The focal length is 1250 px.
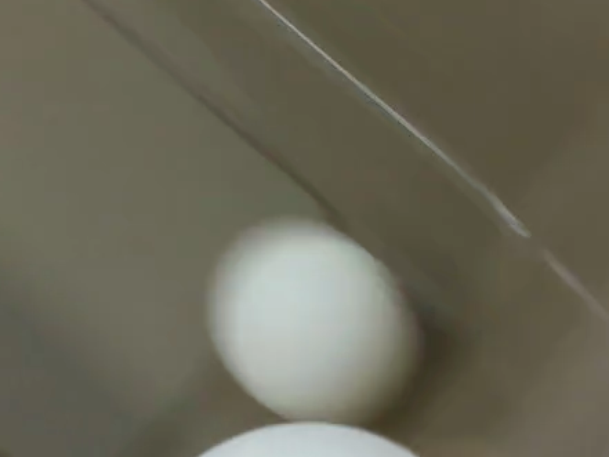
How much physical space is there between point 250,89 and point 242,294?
0.067m

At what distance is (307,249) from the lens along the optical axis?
26.8cm

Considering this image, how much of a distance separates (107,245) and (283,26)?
0.076m

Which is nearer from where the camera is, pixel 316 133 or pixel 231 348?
pixel 231 348

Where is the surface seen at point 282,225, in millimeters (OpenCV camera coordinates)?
(-5, -1, 298)

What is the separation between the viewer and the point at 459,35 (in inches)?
11.79

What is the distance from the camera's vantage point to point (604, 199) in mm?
294

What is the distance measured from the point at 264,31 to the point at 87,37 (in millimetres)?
45

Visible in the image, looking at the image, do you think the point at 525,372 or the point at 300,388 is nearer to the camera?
the point at 300,388

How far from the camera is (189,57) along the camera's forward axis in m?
0.313

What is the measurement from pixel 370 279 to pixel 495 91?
2.63 inches

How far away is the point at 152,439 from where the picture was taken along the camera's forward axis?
272 mm

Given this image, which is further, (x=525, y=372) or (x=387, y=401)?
(x=525, y=372)

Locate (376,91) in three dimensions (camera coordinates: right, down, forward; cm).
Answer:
(1.8, -3.5, 31.8)

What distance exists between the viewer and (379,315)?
0.257 meters

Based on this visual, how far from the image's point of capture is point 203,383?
280 mm

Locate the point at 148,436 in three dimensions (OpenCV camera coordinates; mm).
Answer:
(-34, 46, 272)

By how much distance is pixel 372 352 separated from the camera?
25.6cm

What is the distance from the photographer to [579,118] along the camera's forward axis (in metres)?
0.288

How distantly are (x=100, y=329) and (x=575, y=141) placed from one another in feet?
0.386

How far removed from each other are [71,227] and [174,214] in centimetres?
2.5
